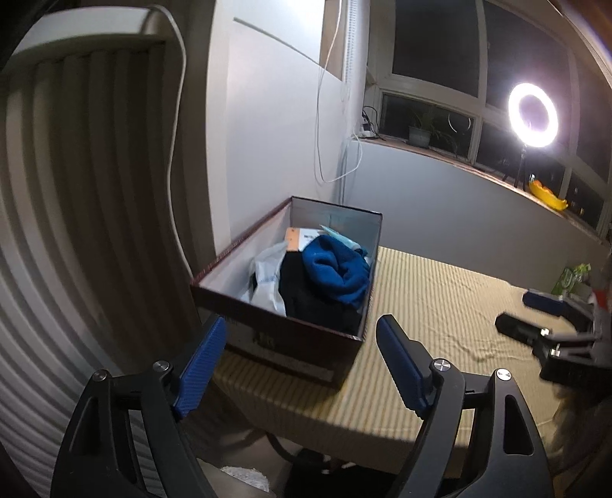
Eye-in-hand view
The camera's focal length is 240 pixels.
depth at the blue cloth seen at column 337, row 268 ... 34.4cm
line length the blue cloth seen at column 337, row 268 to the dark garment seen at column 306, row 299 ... 7.8cm
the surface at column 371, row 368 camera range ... 26.2cm
